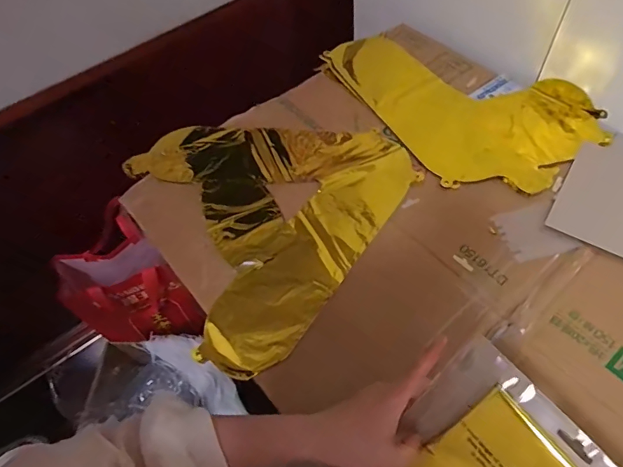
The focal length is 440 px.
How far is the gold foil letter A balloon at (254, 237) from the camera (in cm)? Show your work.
Edge pixels: (124, 172), (422, 173)
Real size ≈ 40.6 cm
Size in pixels = √((422 - 124)² + (173 - 172)²) = 298 px
Distance from the camera = focal length · real size / size in pixels = 440 · 40.6 / 298 = 59.9 cm
